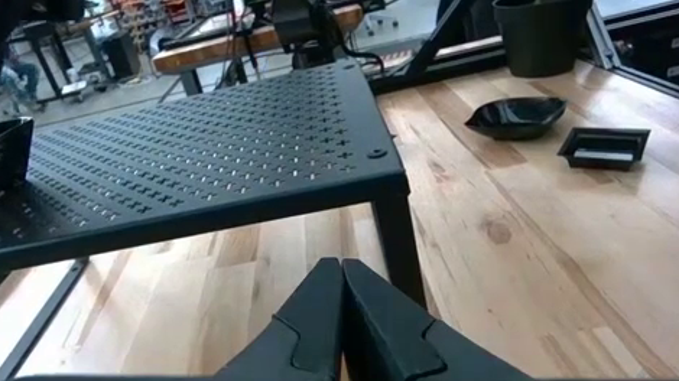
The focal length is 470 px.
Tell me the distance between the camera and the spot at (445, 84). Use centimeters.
Somewhere near 73.1 cm.
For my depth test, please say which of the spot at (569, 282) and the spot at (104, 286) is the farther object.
I'd go with the spot at (104, 286).
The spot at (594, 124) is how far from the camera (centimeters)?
It's 50.4 cm away.
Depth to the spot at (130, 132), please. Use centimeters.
Somewhere near 33.5 cm.
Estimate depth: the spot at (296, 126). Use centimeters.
Depth: 27.0 cm.
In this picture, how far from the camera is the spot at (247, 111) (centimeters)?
It's roughly 31.9 cm from the lens.
